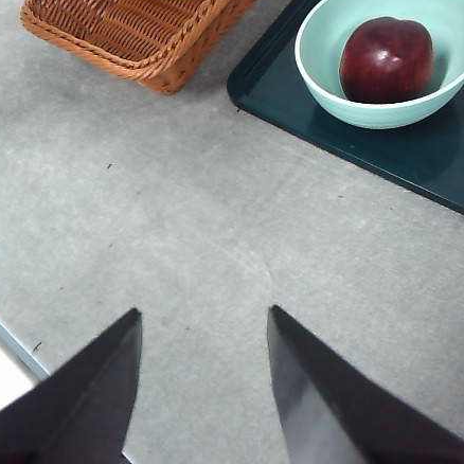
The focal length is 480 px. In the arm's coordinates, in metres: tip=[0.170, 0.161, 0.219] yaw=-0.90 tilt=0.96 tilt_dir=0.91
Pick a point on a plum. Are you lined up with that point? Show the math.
Plum: pixel (386, 57)
Going straight down, the gripper lands at: (309, 425)
Offset right in the image ≈ 0.082 m
Offset up in the image ≈ 0.213 m
Image right, in the arm's axes = (cos(yaw), sin(yaw)) = (cos(-0.90), sin(-0.90)) = (0.622, -0.783)
Image up, in the arm's axes = (-sin(yaw), cos(yaw)) = (0.783, 0.622)
Move = offset right * image right + offset up * image up = 0.082 * (0.622, -0.783) + 0.213 * (0.783, 0.622) = (0.218, 0.068) m
Goal = tip + move = (0.170, 0.161) + (0.218, 0.068) = (0.388, 0.229) m
Distance to move = sqrt(0.218^2 + 0.068^2) = 0.228 m
Lined up (within 0.02 m)? 0.228 >= 0.02, so no
